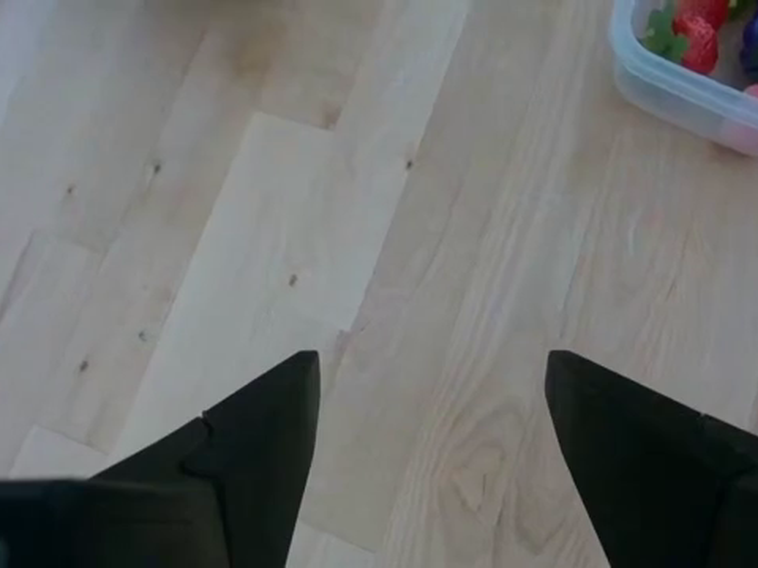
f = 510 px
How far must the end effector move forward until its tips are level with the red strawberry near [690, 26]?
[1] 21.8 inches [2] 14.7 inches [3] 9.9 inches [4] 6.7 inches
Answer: [4] 6.7 inches
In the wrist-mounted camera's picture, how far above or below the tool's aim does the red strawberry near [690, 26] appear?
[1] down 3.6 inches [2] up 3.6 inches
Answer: [2] up 3.6 inches
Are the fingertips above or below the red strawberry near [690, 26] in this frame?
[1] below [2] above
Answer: [1] below
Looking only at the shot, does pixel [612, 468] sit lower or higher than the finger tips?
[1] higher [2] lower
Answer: [2] lower
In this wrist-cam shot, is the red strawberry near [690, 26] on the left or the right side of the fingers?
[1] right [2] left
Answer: [1] right
